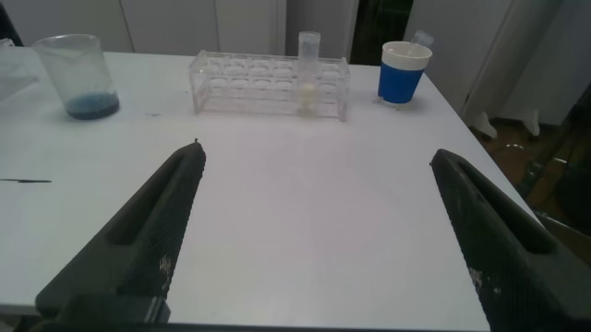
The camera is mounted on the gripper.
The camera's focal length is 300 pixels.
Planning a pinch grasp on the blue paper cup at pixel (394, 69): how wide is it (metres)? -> Around 0.064 m across.
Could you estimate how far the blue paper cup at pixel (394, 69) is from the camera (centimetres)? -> The camera is 47.5 cm from the blue paper cup at pixel (394, 69).
